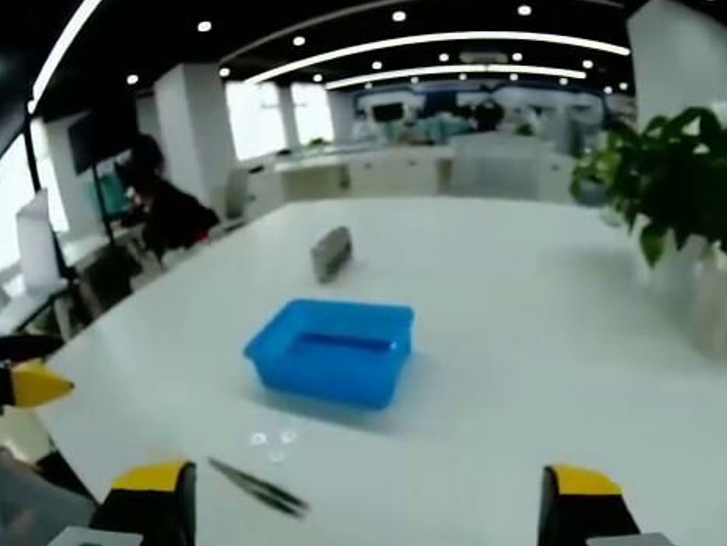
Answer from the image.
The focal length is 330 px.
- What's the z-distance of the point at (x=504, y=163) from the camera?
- 148.3 cm
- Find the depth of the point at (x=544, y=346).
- 36.0 cm
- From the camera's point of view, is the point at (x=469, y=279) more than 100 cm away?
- no
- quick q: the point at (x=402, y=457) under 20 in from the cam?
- yes
